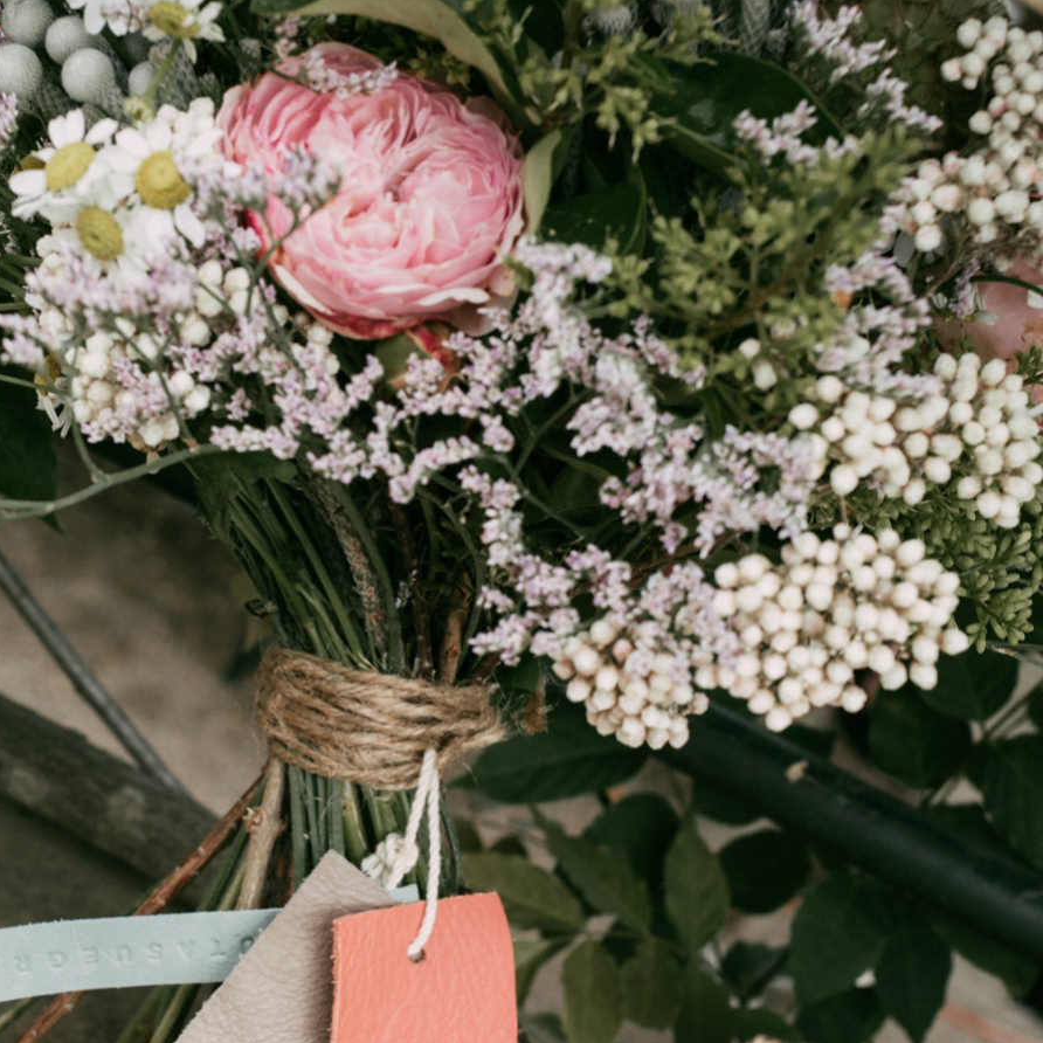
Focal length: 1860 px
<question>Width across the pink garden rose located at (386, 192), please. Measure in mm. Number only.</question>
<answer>62</answer>
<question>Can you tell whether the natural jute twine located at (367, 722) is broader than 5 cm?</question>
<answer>No.</answer>
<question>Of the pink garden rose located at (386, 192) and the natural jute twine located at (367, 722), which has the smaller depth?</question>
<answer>pink garden rose</answer>
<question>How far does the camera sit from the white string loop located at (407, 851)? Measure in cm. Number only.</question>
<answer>45.0</answer>
